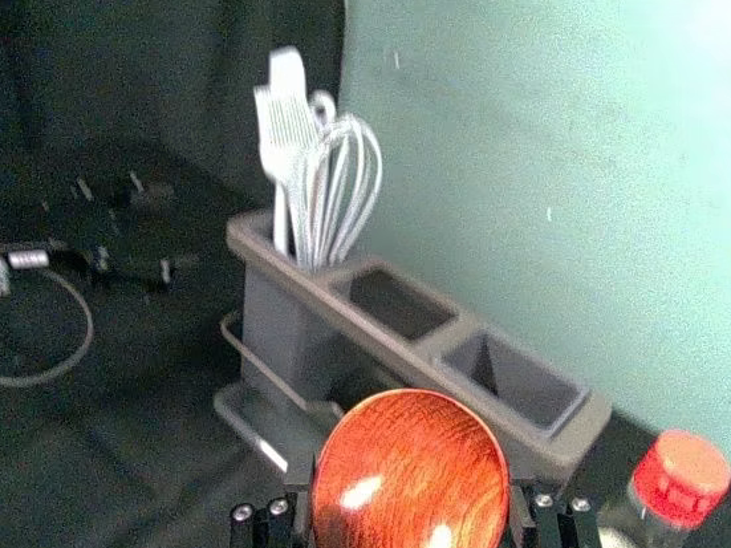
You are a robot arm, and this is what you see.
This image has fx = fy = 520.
Query: Camera distance of the spot at pixel column 155, row 181 in mm?
Result: ~743 millimeters
Query: Estimate the distance from the camera to the spot at pixel column 686, row 162. [mm]
Result: ~647 millimeters
Query: Depth to the spot at pixel column 271, row 474, please. [mm]
Result: ~366 millimeters
Query: Report the depth value at the spot at pixel column 40, row 455. [mm]
Result: ~350 millimeters
Query: Taking 300 millimeters as the threshold, is the spot at pixel column 535, row 162 beyond it from the camera? Write 1 for yes and 0 for no.
Result: 1
Query: Judge whether the spot at pixel column 235, row 433 lies more than 550 millimeters away from the camera. Write 1 for yes and 0 for no.
Result: 0
Query: What's the depth of the spot at pixel column 228, row 423 in this frame in mm?
Result: ~394 millimeters
